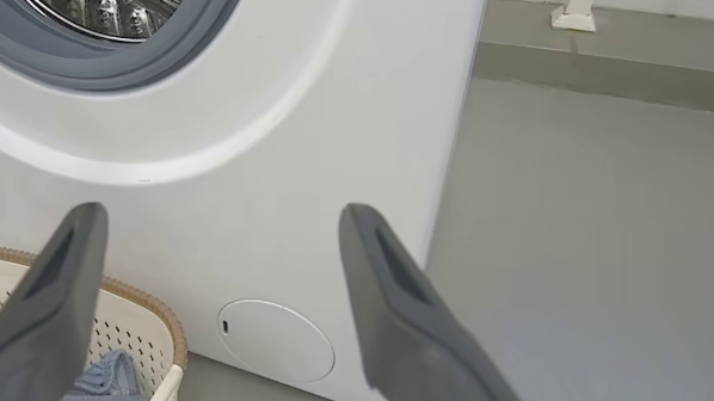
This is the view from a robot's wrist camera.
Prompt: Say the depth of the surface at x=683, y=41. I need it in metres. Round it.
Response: approx. 1.15 metres

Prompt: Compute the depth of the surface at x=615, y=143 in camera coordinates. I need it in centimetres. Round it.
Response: approx. 99 centimetres

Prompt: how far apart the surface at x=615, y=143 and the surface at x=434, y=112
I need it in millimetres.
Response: approx. 716 millimetres

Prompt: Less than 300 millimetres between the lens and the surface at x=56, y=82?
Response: no

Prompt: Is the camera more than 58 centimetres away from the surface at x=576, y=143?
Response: yes

